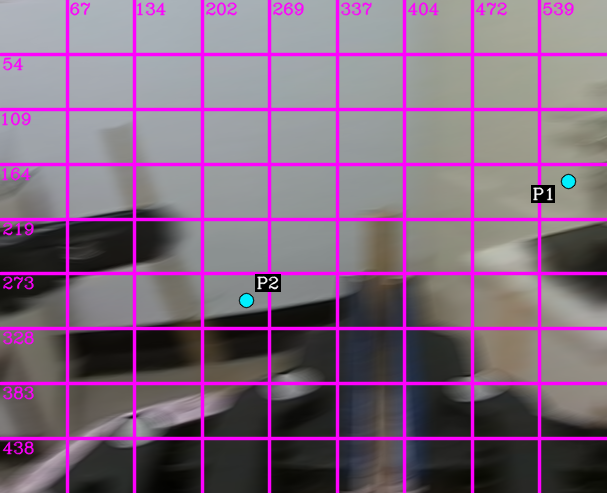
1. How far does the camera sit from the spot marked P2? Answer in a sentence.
In camera coordinates, the spot marked P2 has a depth of 1.84 m.
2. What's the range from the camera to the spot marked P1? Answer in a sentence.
Looking through the camera, the spot marked P1 is about 1.07 m away.
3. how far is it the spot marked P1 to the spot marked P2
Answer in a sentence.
The straight-line distance between the spot marked P1 and the spot marked P2 is 1.20 m.
